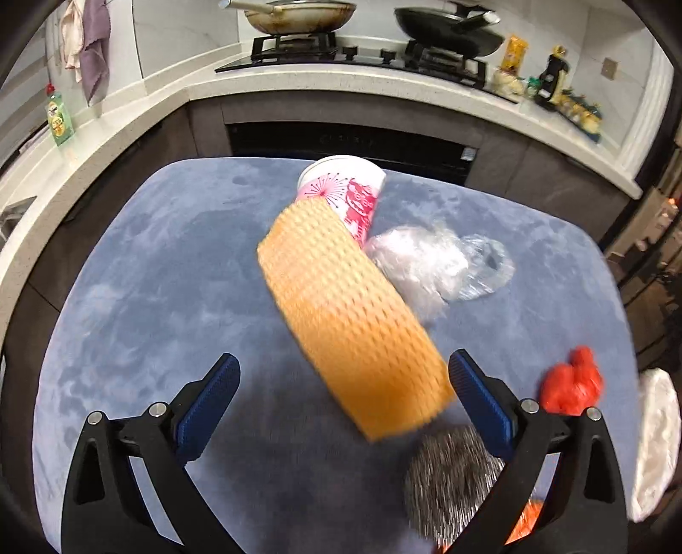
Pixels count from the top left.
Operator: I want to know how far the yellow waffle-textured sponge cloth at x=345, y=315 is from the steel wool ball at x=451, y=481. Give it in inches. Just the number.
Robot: 4.2
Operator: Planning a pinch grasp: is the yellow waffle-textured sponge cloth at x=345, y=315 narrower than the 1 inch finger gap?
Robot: nope
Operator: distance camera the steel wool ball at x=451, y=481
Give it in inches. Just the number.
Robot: 3.7
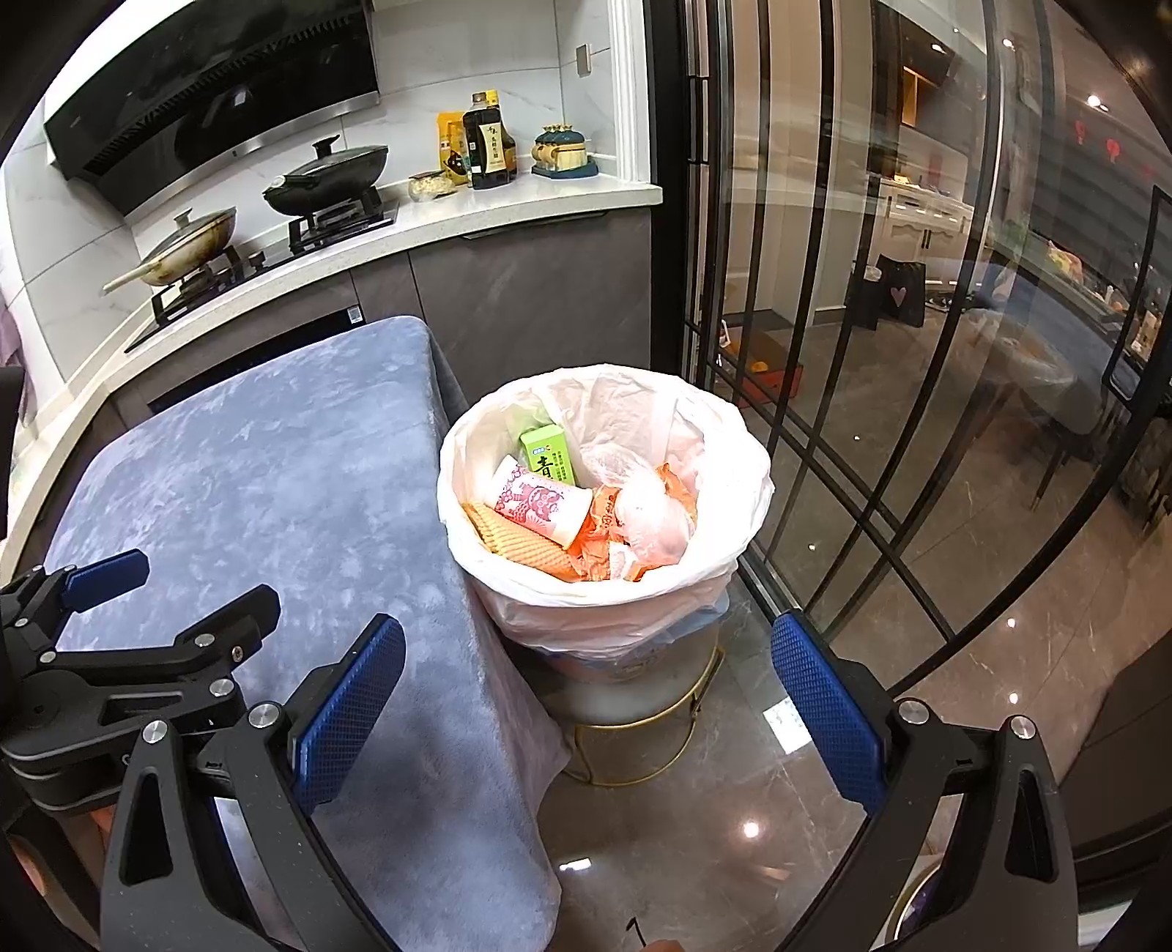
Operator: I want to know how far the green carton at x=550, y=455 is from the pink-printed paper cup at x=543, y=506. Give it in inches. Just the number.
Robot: 2.8
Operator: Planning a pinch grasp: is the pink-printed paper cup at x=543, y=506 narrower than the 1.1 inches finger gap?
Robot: nope
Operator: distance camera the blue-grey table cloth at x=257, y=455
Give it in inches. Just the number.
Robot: 14.6
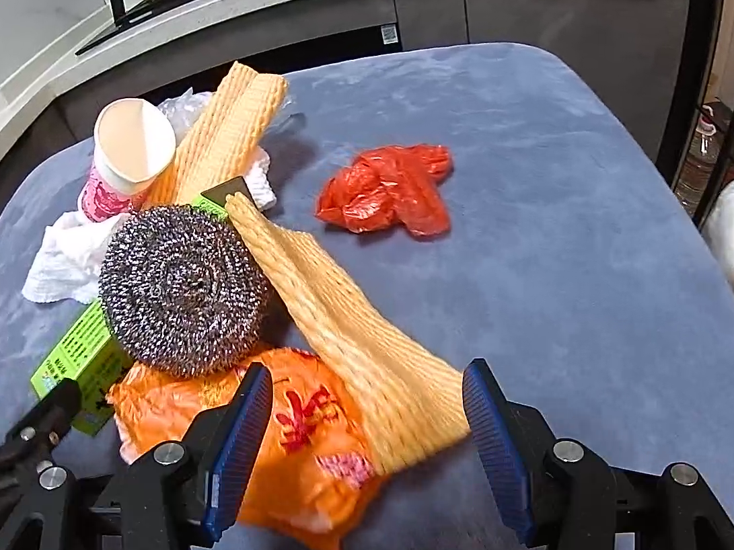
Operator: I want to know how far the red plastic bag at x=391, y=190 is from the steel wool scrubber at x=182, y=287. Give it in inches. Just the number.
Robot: 4.5
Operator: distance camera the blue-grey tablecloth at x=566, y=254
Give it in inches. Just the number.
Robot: 8.2
